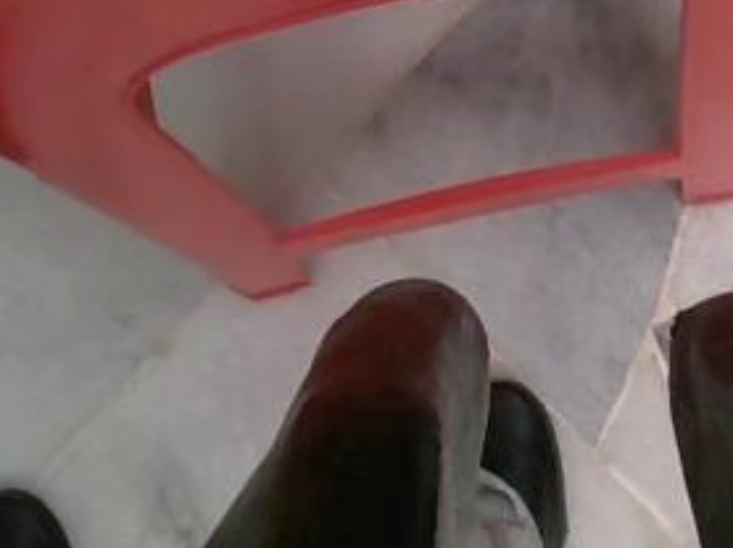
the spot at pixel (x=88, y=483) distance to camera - 69.5 cm.
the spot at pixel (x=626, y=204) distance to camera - 62.5 cm.
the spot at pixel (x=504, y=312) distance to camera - 64.0 cm.
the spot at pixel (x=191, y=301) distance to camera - 68.2 cm.
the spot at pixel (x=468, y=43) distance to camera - 64.5 cm.
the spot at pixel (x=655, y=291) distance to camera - 62.0 cm.
